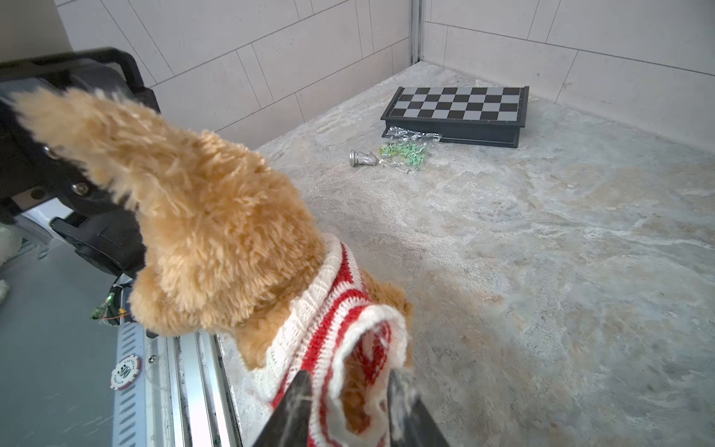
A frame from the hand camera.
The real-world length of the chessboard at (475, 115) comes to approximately 24.6 centimetres.
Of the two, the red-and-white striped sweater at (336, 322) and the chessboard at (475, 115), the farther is the chessboard.
